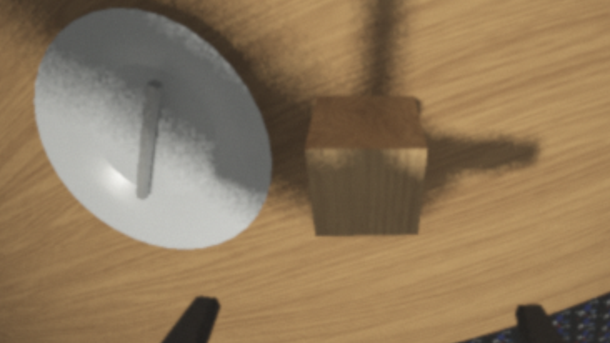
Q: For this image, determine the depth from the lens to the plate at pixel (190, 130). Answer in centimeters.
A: 21 cm.
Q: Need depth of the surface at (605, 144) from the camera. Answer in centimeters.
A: 18 cm.
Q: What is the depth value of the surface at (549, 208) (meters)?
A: 0.21 m.
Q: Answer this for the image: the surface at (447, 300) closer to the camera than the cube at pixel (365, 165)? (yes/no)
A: No.
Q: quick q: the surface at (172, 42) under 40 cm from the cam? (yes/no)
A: Yes.
